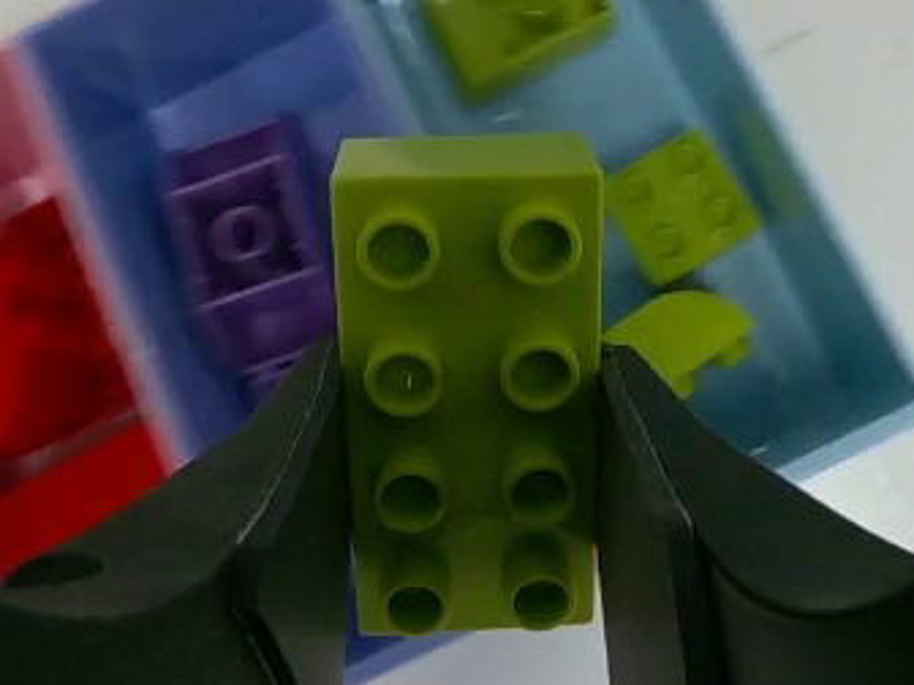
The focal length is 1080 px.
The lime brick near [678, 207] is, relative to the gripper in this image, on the right.
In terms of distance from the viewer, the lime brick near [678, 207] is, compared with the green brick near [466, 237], farther.
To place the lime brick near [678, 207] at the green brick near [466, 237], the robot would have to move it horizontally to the left in the image.
